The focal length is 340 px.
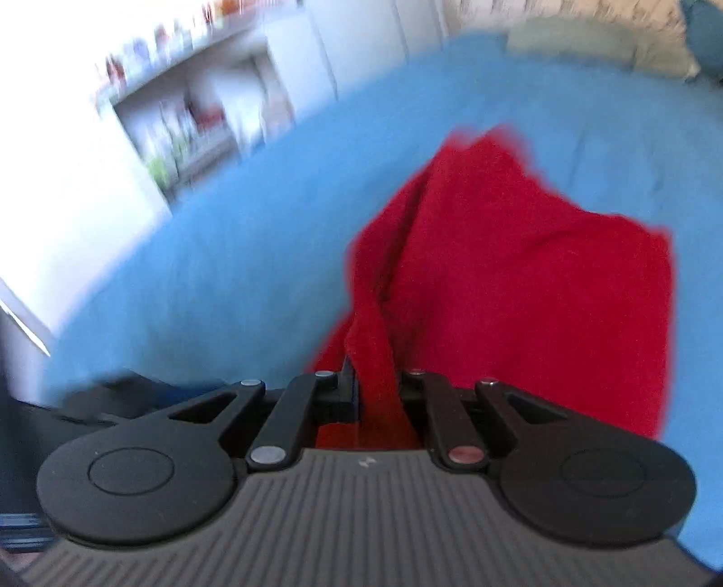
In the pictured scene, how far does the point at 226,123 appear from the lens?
1.003 metres

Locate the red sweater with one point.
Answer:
[520, 280]

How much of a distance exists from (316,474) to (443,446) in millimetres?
25

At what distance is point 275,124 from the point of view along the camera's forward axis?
1.045m

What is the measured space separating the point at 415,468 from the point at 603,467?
3.9 centimetres

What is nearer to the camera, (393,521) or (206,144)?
(393,521)

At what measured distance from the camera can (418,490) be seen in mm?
51

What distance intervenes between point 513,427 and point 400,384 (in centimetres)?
4.3

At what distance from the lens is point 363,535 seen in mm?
41

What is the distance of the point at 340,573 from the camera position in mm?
34

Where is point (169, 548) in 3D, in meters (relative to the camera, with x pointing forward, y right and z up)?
(0.033, -0.030, -0.039)

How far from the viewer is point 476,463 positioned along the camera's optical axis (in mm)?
55

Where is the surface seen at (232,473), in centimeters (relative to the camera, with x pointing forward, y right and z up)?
(5.2, -2.5, -3.3)

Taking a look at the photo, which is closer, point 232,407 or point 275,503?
point 275,503

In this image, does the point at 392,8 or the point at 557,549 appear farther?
the point at 392,8

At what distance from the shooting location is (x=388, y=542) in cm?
4.0

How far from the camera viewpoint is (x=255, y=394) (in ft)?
0.273

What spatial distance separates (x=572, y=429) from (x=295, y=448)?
61mm
